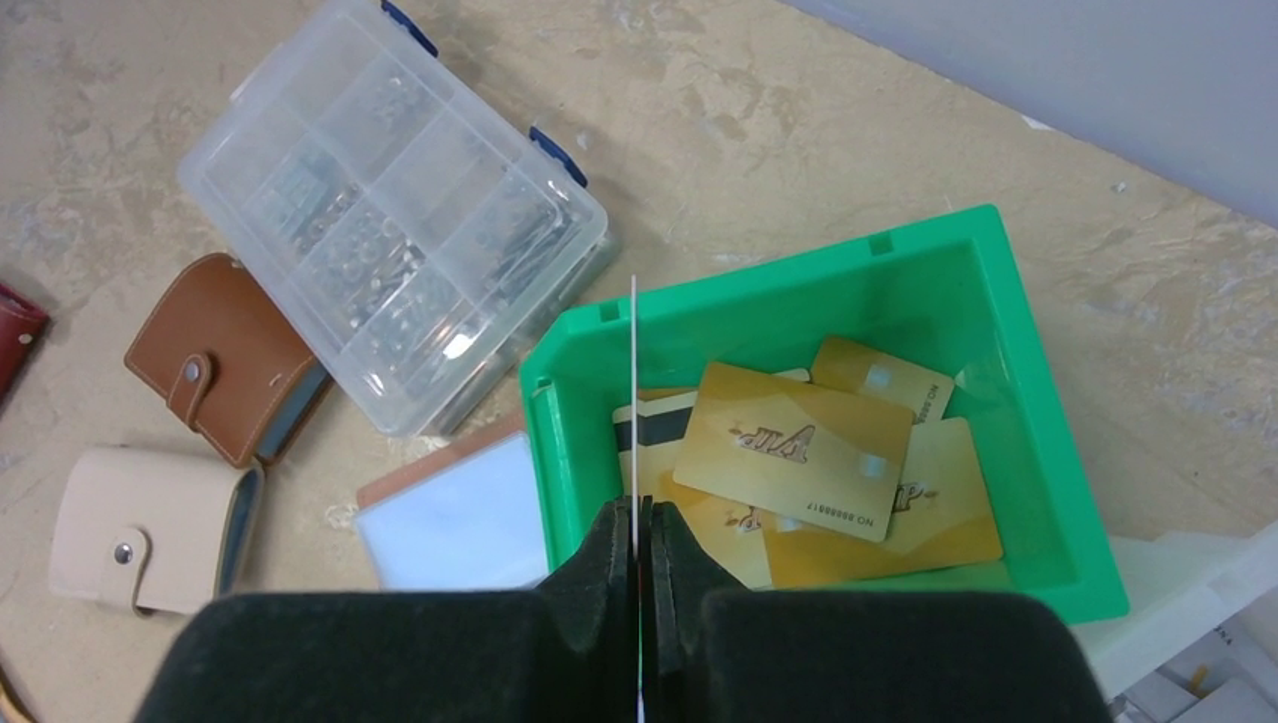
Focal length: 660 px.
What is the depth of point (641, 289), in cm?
30.5
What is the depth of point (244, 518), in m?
0.325
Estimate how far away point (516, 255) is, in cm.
28.0
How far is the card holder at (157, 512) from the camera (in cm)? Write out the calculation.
True span ≈ 7.8 cm
Edge pixels: (140, 614), (167, 453)
Apparent span = √((167 − 140)² + (614 − 453)²) = 163 px
Distance from the camera = focal length × true span / apparent span = 660 × 7.8 / 163 = 31.6 cm
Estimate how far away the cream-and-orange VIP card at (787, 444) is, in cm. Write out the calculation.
True span ≈ 8.4 cm
Edge pixels: (692, 418), (898, 476)
Apparent span = √((898 − 692)² + (476 − 418)²) = 214 px
Distance from the camera = focal length × true span / apparent span = 660 × 8.4 / 214 = 25.9 cm
